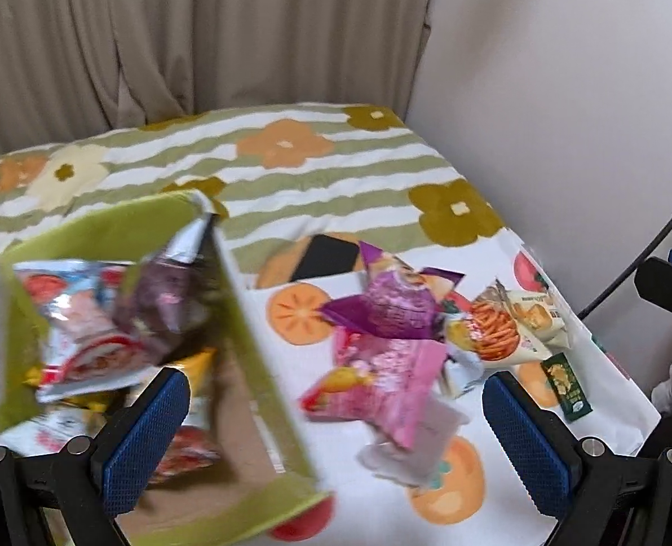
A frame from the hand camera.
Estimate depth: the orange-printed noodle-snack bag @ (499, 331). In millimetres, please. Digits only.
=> 324
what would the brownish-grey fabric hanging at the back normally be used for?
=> covering a window or giving privacy
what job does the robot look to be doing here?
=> It seems to be moving snack packets between the green box and the bed.
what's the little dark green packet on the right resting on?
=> It's lying on the white fruit-print cloth.
